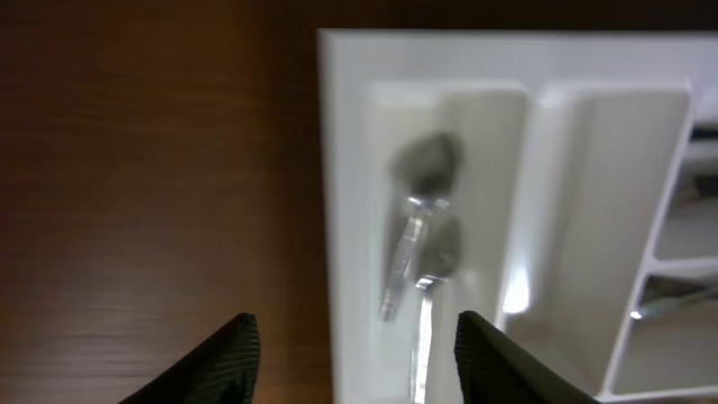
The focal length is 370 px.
In which direction and by how much should the end effector translate sideways to align with the shiny metal handle at column 410, row 247? -> Right by 0.033 meters.
With respect to the gripper, is the metal spoon at column 427, row 163 located on the left or on the right? -> Right.
Along the tool's pointing axis, how far past the tip is the shiny metal handle at column 410, row 247? -> 0.129 meters.
How far past the fingertips, in the pointing direction, is the metal spoon at column 427, row 163? -> 0.136 meters.
